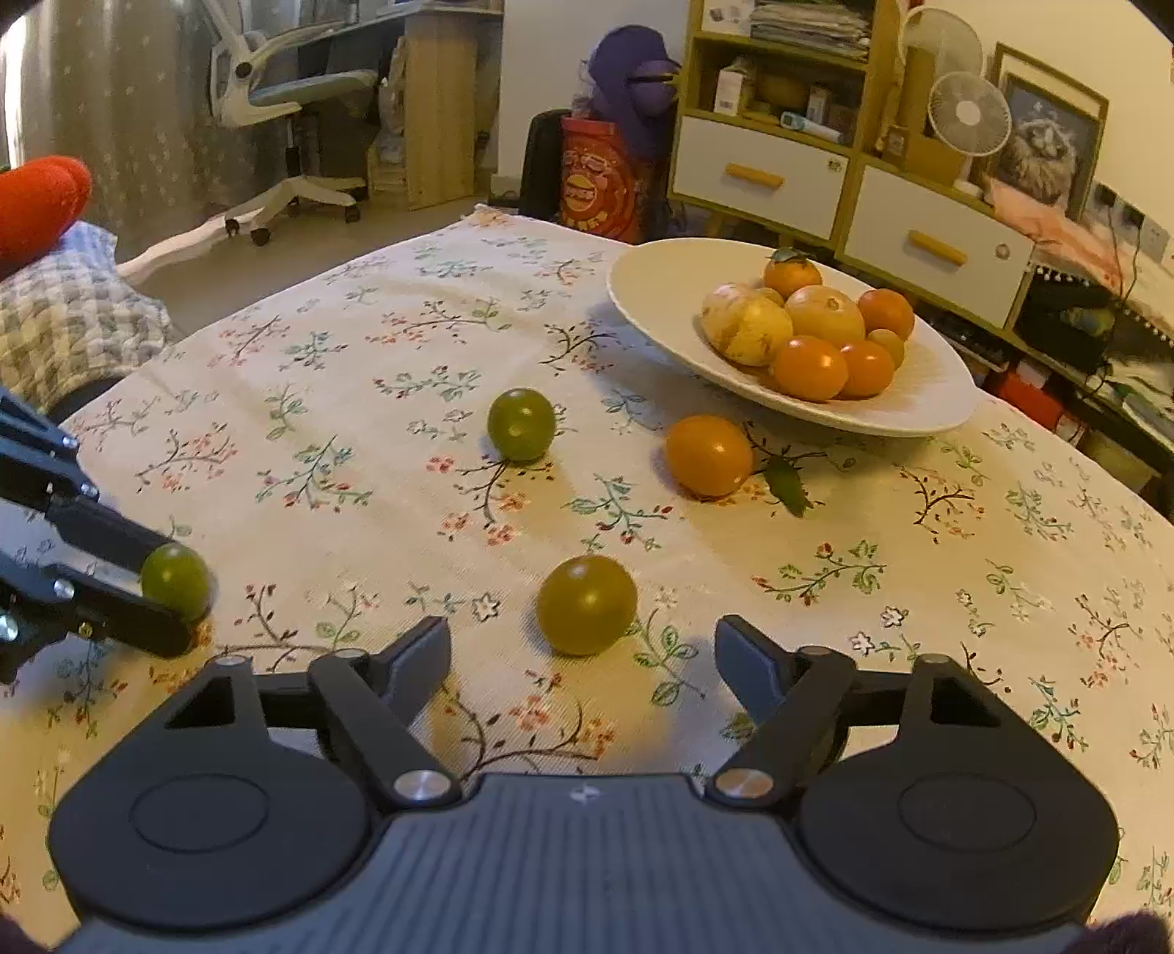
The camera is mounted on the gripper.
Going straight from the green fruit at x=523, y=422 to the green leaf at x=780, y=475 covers 11.1 cm.
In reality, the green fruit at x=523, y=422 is 2.7 cm wide.
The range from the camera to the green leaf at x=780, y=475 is 22.6 cm.
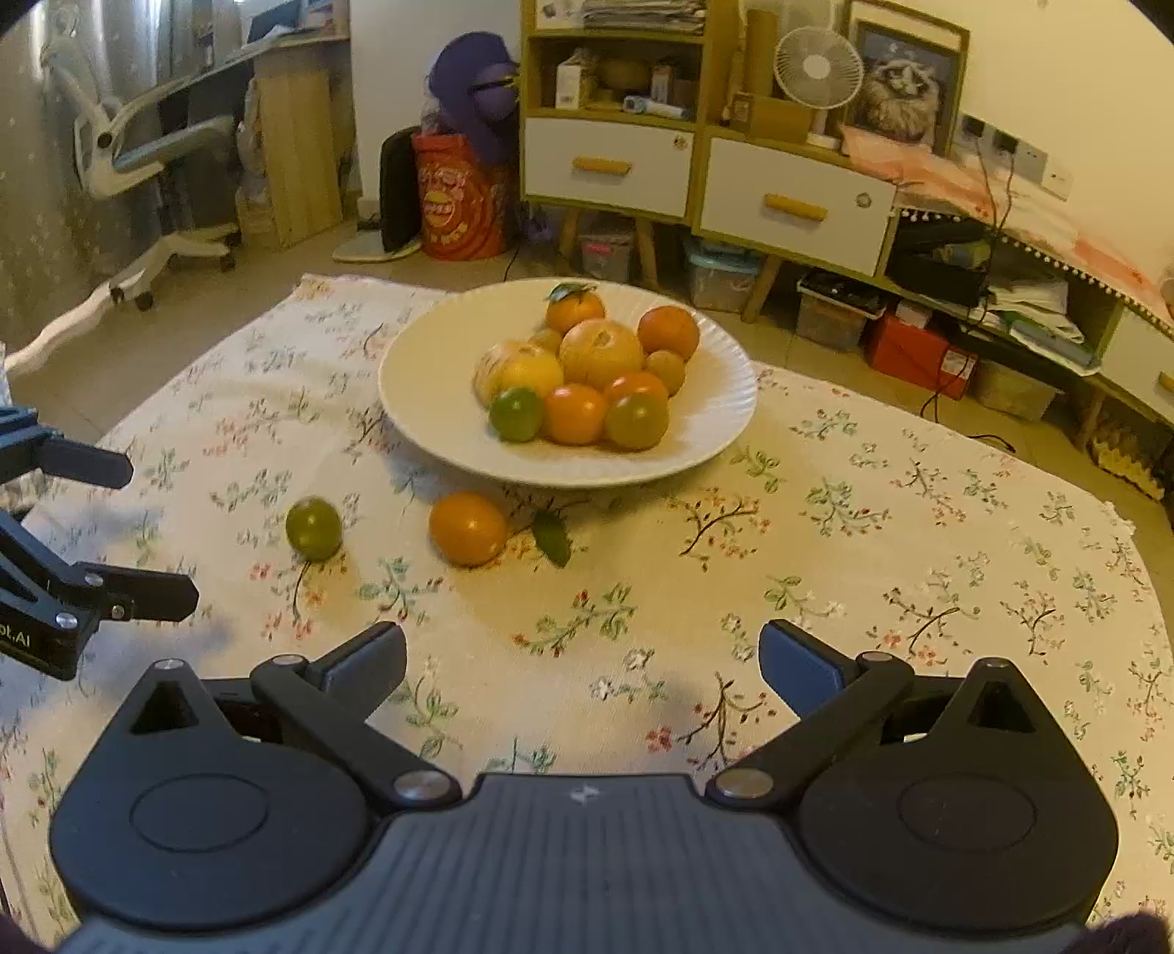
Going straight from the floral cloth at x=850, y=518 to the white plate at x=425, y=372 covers 24.9 cm.
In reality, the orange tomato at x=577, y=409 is 3.1 cm wide.
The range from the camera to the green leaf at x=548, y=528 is 26.1 cm.
